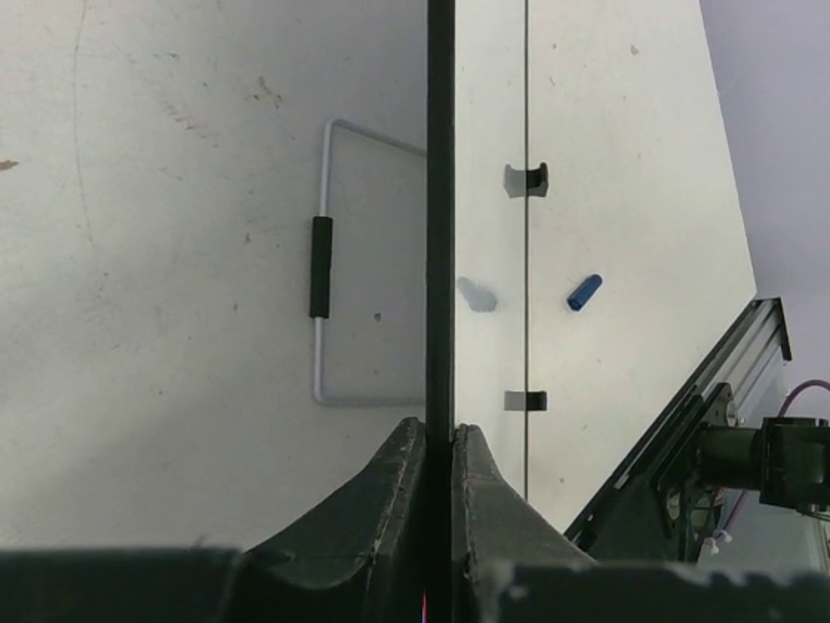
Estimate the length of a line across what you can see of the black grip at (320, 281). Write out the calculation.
Actual size ≈ 5.3 cm
Edge pixels: (319, 316), (322, 217)
Apparent size = √((322 - 319)² + (316 - 217)²) = 99 px
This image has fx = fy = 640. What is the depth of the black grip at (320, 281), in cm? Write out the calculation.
Distance from the camera = focal length · actual size / apparent size = 640 · 5.3 / 99 = 34.3 cm
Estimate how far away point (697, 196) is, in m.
0.68
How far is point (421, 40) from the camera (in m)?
0.39
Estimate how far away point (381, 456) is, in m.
0.12
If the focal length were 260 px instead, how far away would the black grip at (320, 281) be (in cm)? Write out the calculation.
Distance from the camera = focal length · actual size / apparent size = 260 · 5.3 / 99 = 13.9 cm
